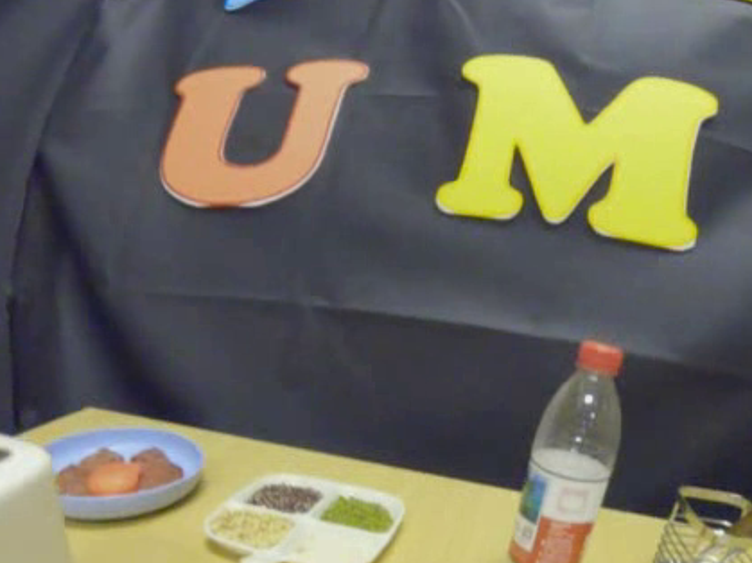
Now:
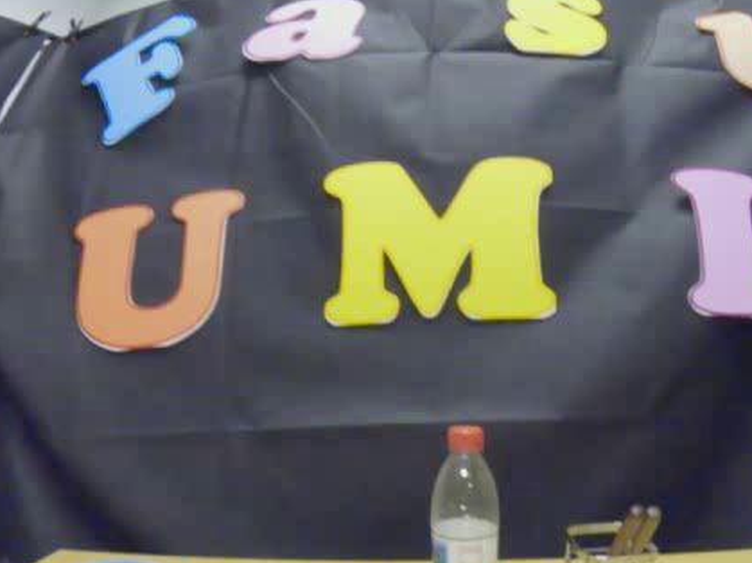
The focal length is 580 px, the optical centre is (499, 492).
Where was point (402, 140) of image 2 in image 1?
[558, 42]
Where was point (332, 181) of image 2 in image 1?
[473, 67]
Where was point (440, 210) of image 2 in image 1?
[588, 116]
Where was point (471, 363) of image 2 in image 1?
[589, 281]
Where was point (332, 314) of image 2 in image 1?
[445, 200]
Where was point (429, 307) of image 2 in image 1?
[555, 212]
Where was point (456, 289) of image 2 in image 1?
[589, 200]
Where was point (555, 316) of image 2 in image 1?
[692, 252]
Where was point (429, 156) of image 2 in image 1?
[586, 62]
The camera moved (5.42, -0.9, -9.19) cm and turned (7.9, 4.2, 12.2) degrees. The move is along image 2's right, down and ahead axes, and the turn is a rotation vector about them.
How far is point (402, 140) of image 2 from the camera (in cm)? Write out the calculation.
Same point in image 1: (558, 42)
Lens distortion: too large to triangulate
Depth by eye ≈ 76.1 cm
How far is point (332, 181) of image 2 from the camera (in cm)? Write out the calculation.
Same point in image 1: (473, 67)
Lens distortion: too large to triangulate
Depth by eye ≈ 77.2 cm
